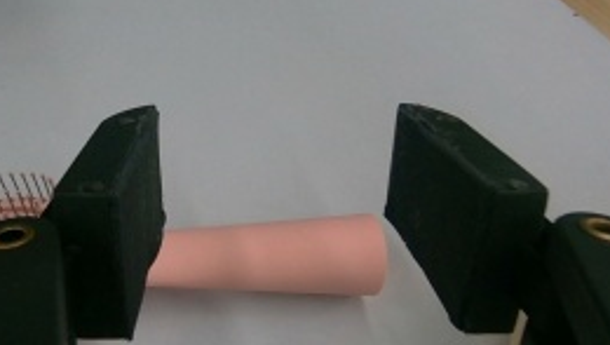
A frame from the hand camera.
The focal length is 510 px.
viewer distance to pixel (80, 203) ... 7 cm
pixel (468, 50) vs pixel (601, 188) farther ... Pixel (468, 50)
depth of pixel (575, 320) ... 7 cm
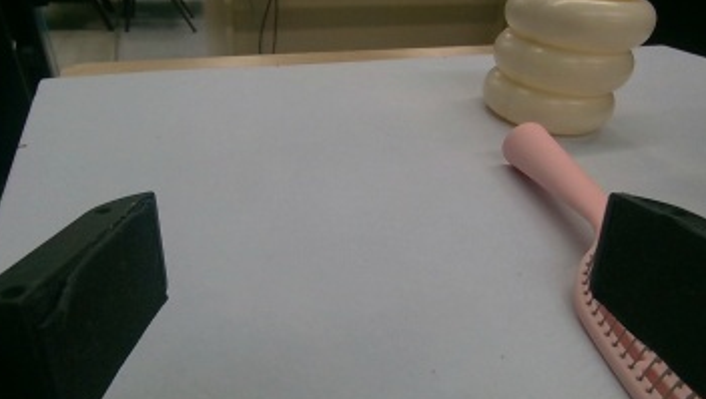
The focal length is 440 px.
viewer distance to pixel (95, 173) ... 25 cm
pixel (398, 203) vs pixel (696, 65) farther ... Pixel (696, 65)
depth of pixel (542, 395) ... 16 cm
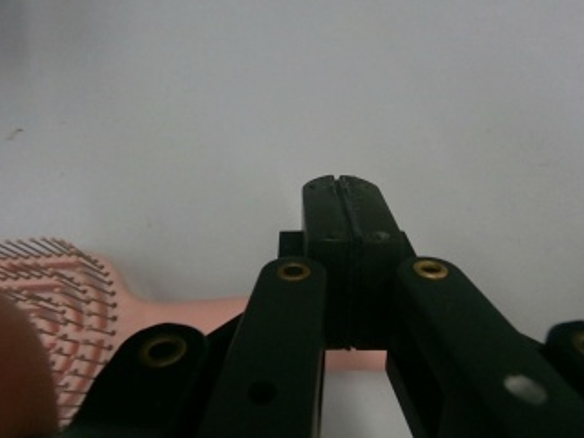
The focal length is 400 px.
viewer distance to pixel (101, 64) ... 22 cm
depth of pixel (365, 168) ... 18 cm
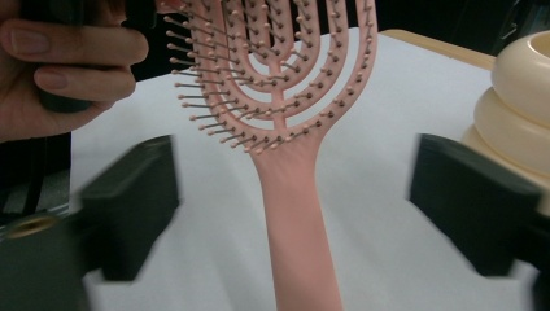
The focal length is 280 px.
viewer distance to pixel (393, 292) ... 16 cm
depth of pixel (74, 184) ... 26 cm
